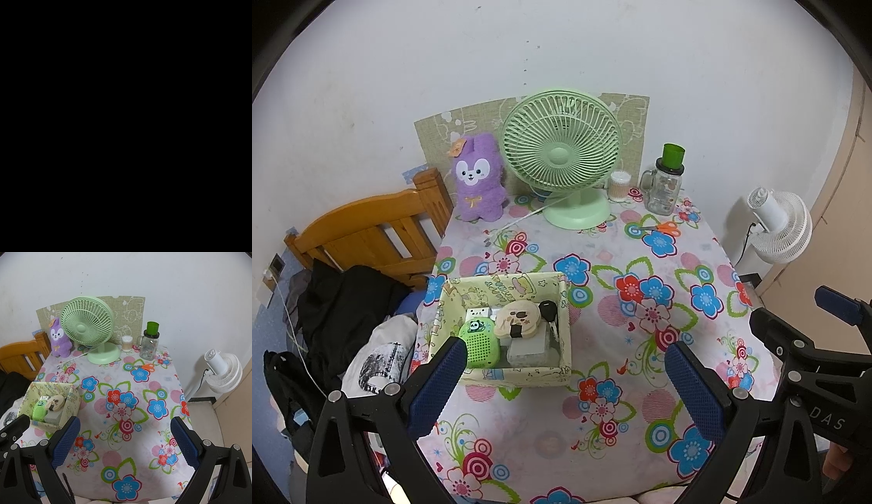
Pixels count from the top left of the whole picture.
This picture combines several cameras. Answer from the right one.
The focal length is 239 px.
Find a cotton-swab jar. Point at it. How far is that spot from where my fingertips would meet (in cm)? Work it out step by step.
Where the fingertips would meet: at (564, 333), depth ≈ 13.1 cm
Cotton-swab jar: at (619, 186), depth ≈ 57.9 cm
Forward = object depth − fingertip depth = 57.9 − 13.1 = 44.8 cm
Right of the fingertips ≈ 14.3 cm
Down from the fingertips ≈ -25.3 cm
Straight-line distance = √(forward² + right² + down²) = √(44.8² + 14.3² + (-25.3)²) = 53.4 cm
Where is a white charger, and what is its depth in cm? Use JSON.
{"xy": [478, 312], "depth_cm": 39.7}
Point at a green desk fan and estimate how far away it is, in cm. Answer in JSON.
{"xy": [562, 154], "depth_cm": 36.1}
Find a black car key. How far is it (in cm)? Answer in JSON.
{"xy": [547, 312], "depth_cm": 38.1}
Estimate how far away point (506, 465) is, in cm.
26.3
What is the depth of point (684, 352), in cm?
9.6
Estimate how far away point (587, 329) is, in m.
0.401
